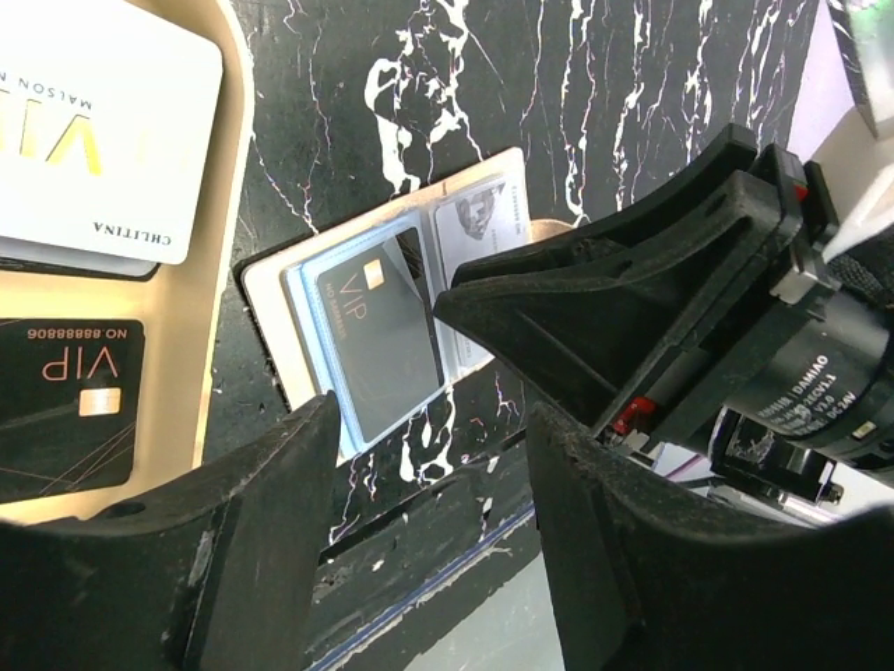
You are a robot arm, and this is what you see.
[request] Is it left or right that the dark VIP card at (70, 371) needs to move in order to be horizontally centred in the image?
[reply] right
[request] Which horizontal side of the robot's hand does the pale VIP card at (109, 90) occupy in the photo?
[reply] left
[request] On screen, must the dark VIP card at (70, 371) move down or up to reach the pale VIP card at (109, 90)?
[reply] up
